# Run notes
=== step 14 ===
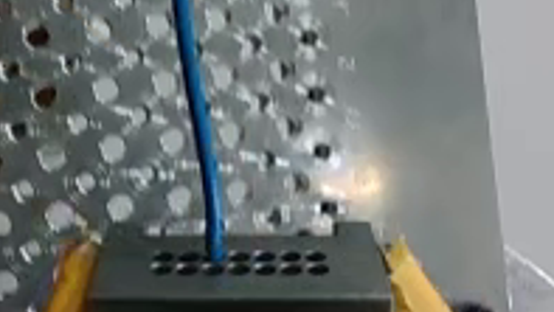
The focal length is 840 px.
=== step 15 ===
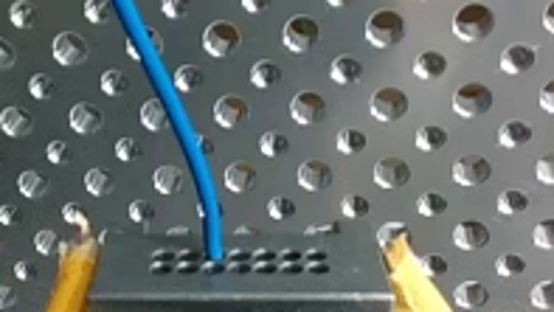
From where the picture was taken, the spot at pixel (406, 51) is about 20.8 centimetres away.
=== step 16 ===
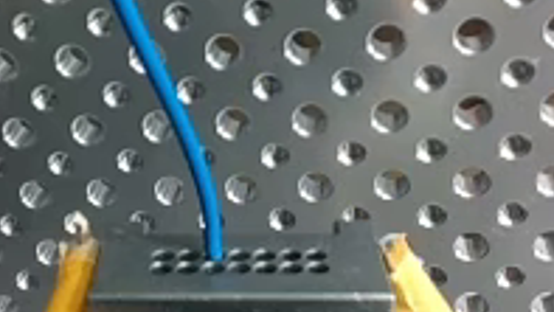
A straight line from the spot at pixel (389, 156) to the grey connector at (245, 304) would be 11.7 centimetres long.
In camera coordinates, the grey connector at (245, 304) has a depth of 11.1 centimetres.
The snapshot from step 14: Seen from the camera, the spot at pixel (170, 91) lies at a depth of 28.1 centimetres.
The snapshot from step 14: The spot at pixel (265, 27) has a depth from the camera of 28.7 centimetres.
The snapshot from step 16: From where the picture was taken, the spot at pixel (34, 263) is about 25.1 centimetres away.
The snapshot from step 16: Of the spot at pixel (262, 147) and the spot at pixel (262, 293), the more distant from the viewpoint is the spot at pixel (262, 147).
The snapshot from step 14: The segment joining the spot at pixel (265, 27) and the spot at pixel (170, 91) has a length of 3.9 centimetres.
